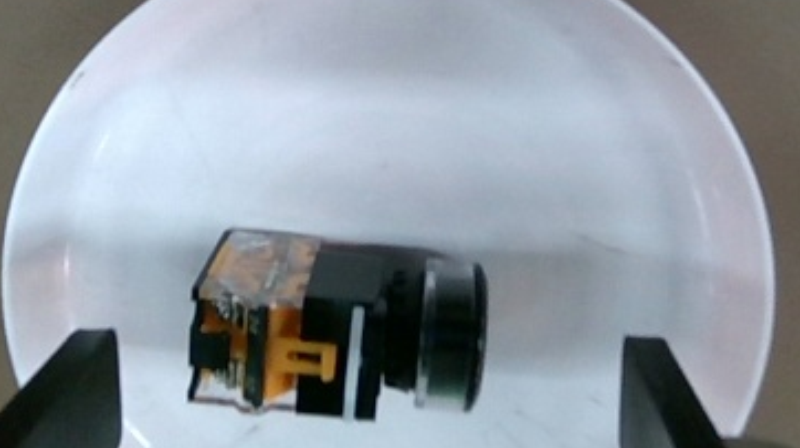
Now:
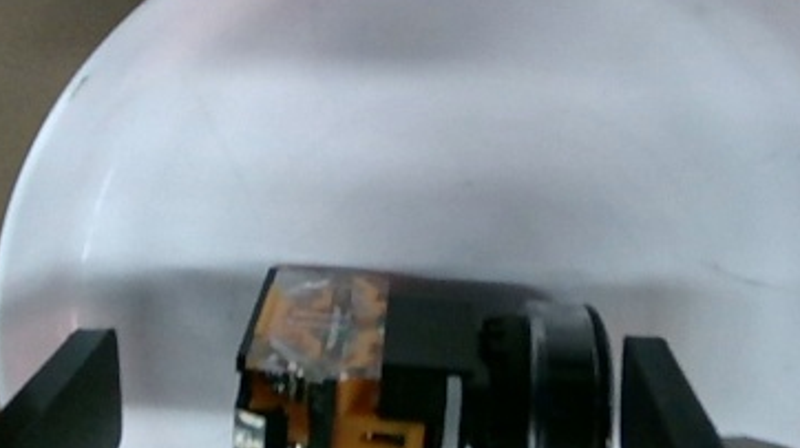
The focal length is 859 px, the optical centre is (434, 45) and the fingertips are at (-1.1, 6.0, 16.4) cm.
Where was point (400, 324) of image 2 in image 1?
[322, 270]
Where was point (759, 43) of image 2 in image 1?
[613, 58]
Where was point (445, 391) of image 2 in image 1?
[351, 317]
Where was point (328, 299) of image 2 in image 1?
[269, 253]
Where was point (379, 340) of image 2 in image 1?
[304, 282]
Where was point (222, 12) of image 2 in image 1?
[191, 25]
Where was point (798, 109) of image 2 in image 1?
[647, 113]
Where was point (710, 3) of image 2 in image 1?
[575, 24]
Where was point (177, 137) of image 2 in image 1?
[153, 124]
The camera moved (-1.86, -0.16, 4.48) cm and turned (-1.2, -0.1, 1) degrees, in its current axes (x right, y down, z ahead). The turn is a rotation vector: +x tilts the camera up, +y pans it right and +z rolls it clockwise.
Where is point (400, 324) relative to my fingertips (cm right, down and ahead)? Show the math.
Same point in image 1: (322, 270)
Lens distortion: small
With the camera's turn undone = (322, 270) rotated by (1.2, 0.1, -1) degrees = (328, 253)
Parallax in x = 328 - 400 = -72 px
Pixels from centre = 328 - 434 = -106 px
Depth = (focal length · move right - pixels from centre · move ahead) / parallax = (859 · (-1.86) - (-106) · 4.48) / (-72) = (-1597.74 - (-474.88)) / (-72) = -1122.86 / (-72) = 15.6 cm
Right of the camera = (x - centre x) · depth / focal length = (400 - 434) · 15.6 / 859 = -0.6 cm
Down from the camera = (y - centre y) · depth / focal length = (324 - 45) · 15.6 / 859 = 5.1 cm
Offset = (right, down, depth) - fingertips = (-0.6, 5.1, 15.6) - (-1.1, 6.0, 16.4) = (0.5, -0.9, -0.8) cm
Is that point where the fingertips would close? yes
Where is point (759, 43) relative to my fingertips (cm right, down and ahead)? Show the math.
Same point in image 1: (613, 58)
Lens distortion: small
With the camera's turn undone = (613, 58) rotated by (1.2, 0.1, -1) degrees = (615, 37)
Parallax in x = 615 - 759 = -144 px
Pixels from centre = 615 - 434 = 181 px
Depth = (focal length · move right - pixels from centre · move ahead) / parallax = (859 · (-1.86) - 181 · 4.48) / (-144) = (-1597.74 - 810.88) / (-144) = -2408.62 / (-144) = 16.7 cm
Right of the camera = (x - centre x) · depth / focal length = (759 - 434) · 16.7 / 859 = 6.3 cm
Down from the camera = (y - centre y) · depth / focal length = (43 - 45) · 16.7 / 859 = 0.0 cm
Offset = (right, down, depth) - fingertips = (6.3, 0.0, 16.7) - (-1.1, 6.0, 16.4) = (7.4, -6.0, 0.3) cm
Is that point where the fingertips would close? no
